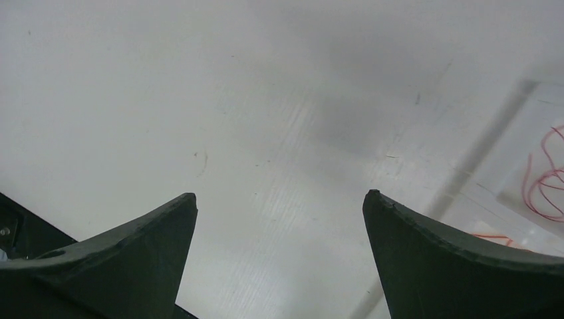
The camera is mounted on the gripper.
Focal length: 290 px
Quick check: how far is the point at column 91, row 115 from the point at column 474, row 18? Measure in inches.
About 19.2 inches
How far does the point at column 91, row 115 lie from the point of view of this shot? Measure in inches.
About 16.1 inches
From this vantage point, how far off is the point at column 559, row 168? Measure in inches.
About 11.1 inches
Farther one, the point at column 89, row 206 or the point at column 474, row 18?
The point at column 89, row 206
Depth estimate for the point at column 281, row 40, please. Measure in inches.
About 13.0 inches
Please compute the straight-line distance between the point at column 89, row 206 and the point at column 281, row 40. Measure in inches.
About 15.1 inches
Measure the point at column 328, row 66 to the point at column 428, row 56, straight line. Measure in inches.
About 4.1 inches
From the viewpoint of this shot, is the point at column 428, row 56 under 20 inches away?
Yes
